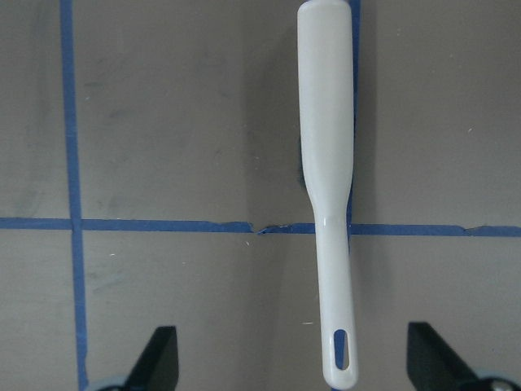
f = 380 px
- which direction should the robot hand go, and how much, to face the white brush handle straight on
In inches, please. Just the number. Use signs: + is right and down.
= (+1.2, -6.7)
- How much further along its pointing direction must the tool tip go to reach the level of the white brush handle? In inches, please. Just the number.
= 4.6
